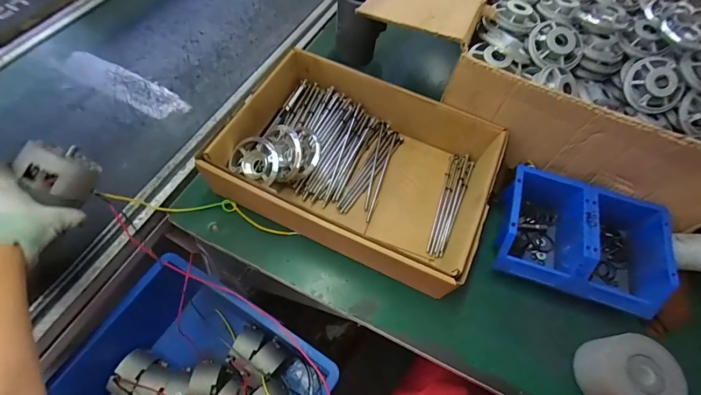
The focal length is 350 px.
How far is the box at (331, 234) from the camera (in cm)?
53.8
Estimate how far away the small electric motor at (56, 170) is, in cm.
43.2
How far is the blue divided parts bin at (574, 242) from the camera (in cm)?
50.1
